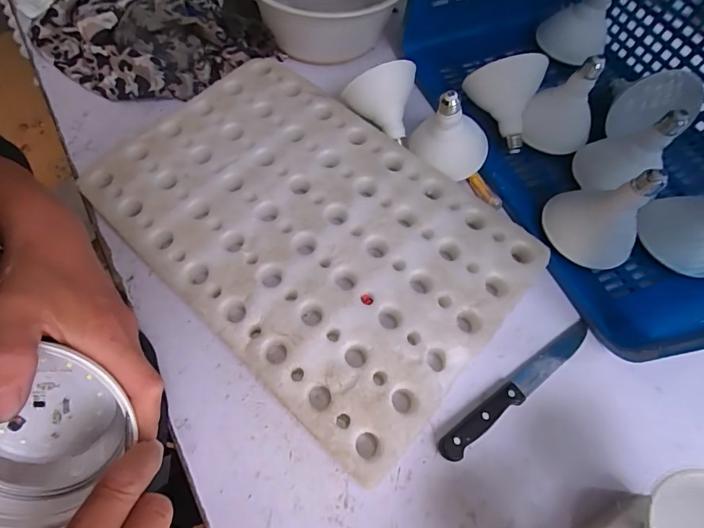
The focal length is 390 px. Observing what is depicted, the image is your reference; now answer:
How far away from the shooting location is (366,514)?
0.419 meters

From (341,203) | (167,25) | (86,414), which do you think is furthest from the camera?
(167,25)

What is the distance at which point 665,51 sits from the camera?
62.6cm

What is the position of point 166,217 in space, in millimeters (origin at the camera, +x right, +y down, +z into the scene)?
(-246, -62, 494)

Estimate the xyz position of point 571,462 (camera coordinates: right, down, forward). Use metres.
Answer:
(0.238, 0.217, 0.460)

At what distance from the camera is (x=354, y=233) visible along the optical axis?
1.681 ft

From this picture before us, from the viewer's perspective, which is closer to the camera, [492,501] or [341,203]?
[492,501]

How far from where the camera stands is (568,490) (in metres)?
0.447

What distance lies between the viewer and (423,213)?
53.6 centimetres

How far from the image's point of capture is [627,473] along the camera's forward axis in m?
0.458

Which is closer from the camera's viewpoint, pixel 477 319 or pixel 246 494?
pixel 246 494

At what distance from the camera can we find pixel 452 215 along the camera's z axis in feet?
1.755

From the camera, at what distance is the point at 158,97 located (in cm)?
61.1

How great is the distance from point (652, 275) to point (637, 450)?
0.216m

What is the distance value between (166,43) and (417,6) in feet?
1.354

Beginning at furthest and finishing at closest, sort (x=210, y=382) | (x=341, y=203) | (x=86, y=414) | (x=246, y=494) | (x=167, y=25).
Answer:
(x=167, y=25), (x=341, y=203), (x=210, y=382), (x=246, y=494), (x=86, y=414)

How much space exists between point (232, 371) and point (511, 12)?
28.24 inches

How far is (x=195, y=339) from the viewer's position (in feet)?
1.565

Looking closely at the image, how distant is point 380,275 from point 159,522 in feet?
1.173

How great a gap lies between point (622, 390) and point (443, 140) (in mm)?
372

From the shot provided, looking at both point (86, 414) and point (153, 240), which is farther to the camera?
point (153, 240)

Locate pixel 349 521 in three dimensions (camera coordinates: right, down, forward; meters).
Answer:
(-0.004, 0.265, 0.415)

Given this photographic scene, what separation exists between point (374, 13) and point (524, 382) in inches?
21.35
